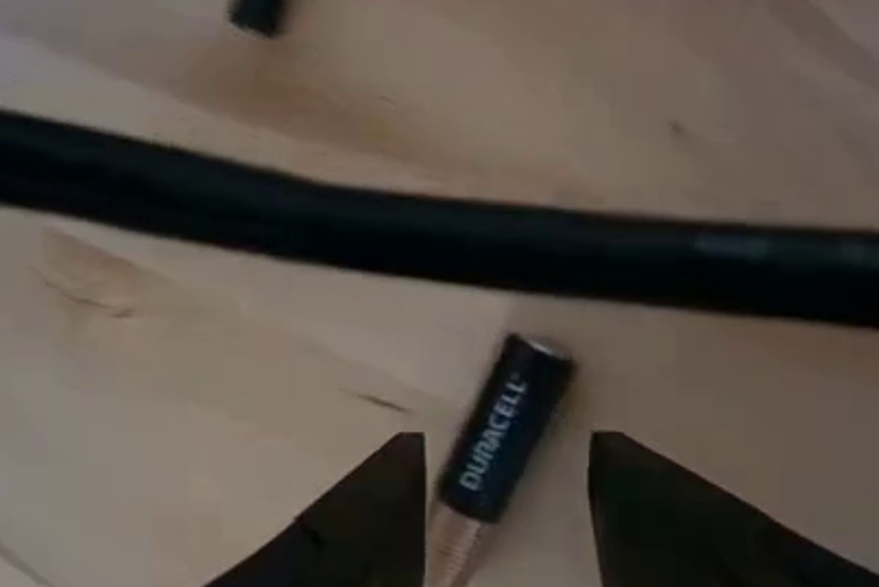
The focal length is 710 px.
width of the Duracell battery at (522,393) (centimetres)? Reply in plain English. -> 1.3 centimetres wide.
